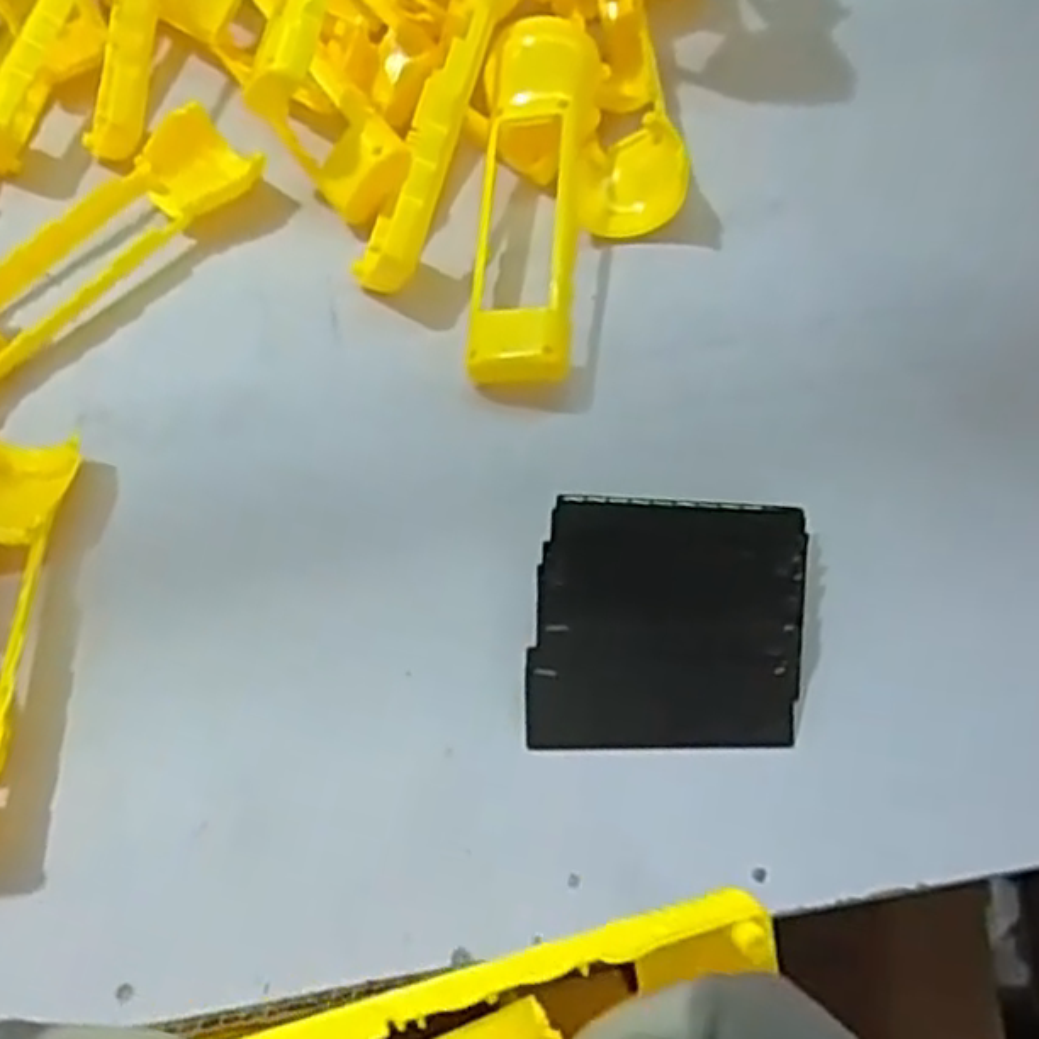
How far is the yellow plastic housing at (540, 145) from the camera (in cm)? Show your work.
Opposite edges: (549, 16), (521, 386)
Real size ≈ 15.7 cm
Size in the image = sqrt((549 - 521)^2 + (386 - 16)^2) = 371 px
Focal length ≈ 1060 px
Depth = focal length * real size / size in the image = 1060 * 15.7 / 371 = 44.9 cm
